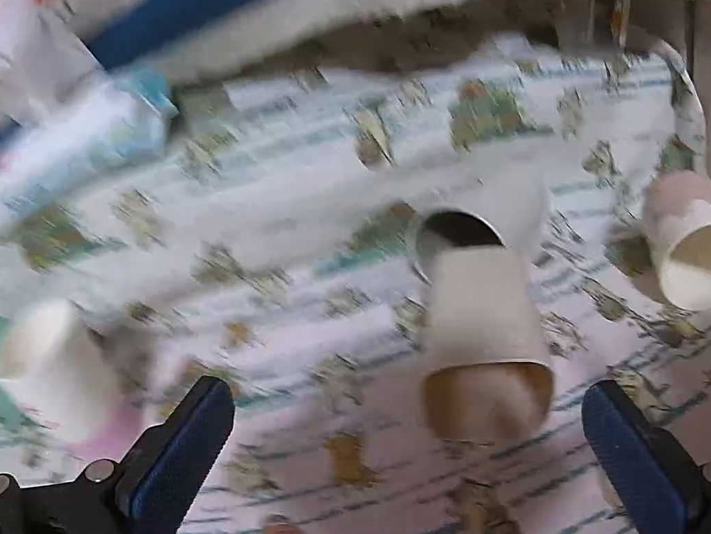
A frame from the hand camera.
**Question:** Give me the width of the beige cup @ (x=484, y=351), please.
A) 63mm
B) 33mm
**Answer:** A) 63mm

